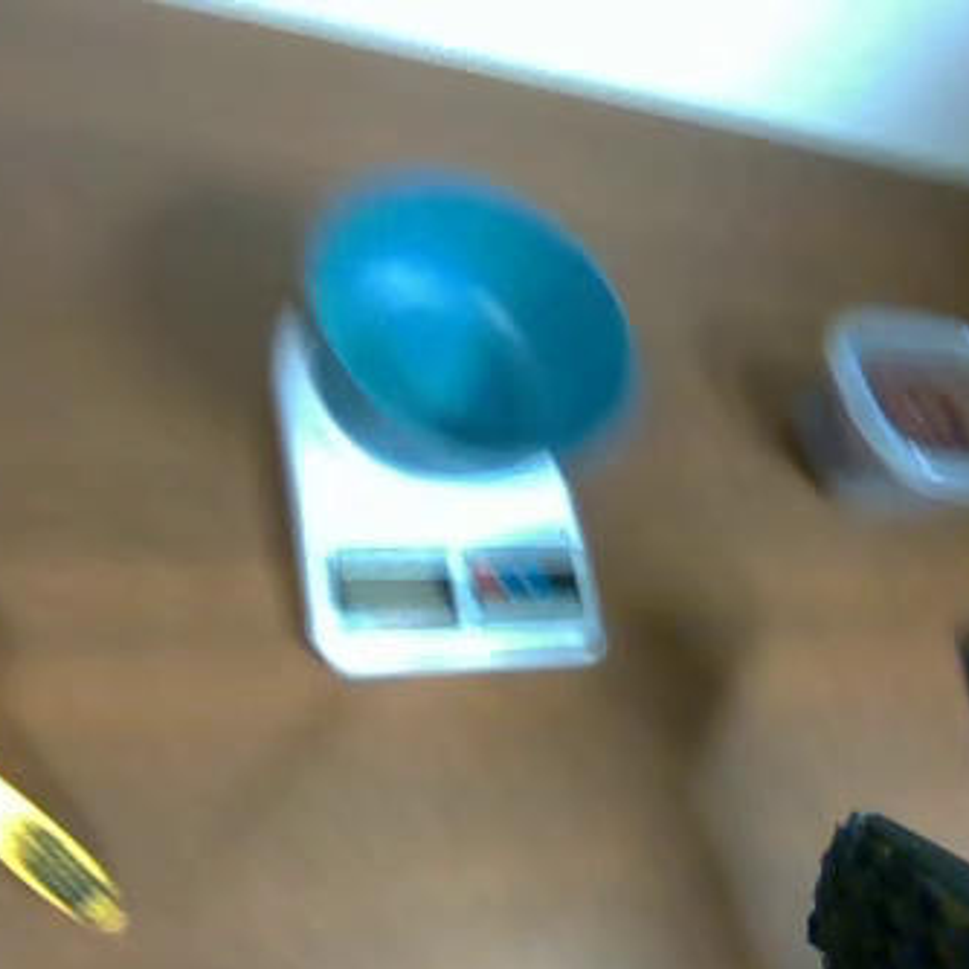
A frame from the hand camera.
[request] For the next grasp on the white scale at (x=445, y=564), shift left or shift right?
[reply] right
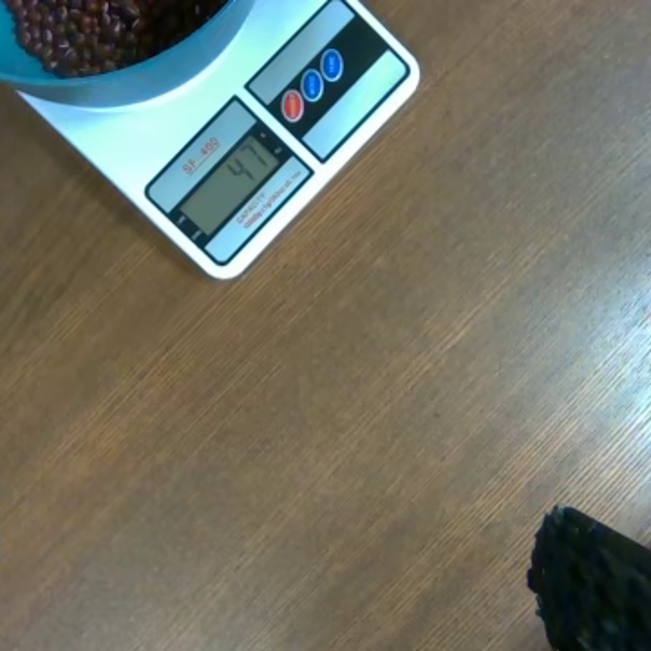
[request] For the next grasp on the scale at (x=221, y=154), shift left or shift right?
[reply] left
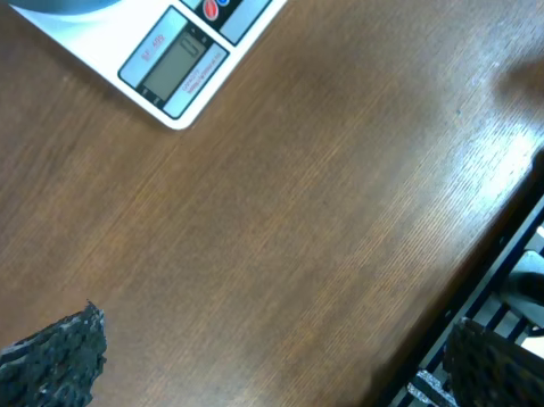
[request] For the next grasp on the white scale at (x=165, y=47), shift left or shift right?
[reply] left
